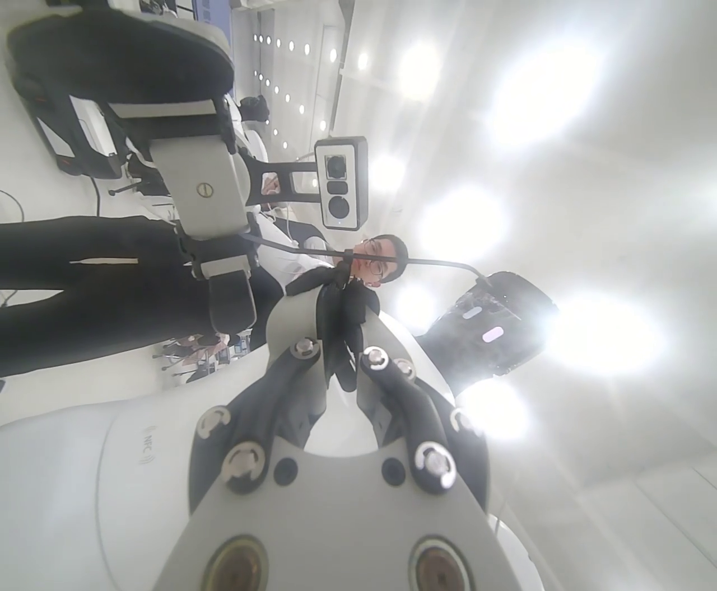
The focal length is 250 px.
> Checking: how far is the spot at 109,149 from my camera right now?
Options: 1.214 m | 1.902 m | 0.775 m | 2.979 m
1.902 m
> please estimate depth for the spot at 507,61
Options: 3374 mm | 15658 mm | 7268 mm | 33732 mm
3374 mm
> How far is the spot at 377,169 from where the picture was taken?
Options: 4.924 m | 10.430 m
4.924 m
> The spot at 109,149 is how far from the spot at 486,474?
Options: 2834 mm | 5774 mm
2834 mm
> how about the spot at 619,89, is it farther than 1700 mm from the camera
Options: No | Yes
Yes
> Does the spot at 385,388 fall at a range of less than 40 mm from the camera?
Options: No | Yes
No
